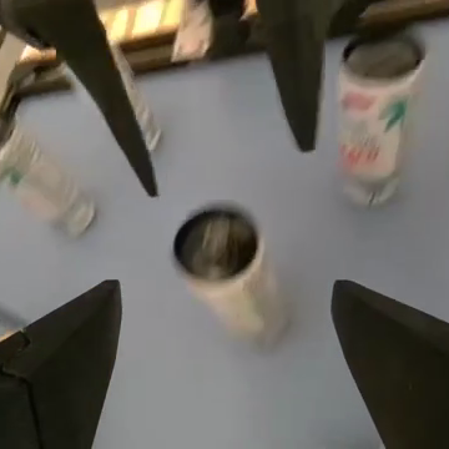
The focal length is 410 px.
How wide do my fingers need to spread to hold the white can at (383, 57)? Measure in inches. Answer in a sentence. The white can at (383, 57) has a width of 1.9 inches.
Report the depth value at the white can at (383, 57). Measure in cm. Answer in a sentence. Along the camera's viewing axis, the white can at (383, 57) is 28.1 centimetres out.
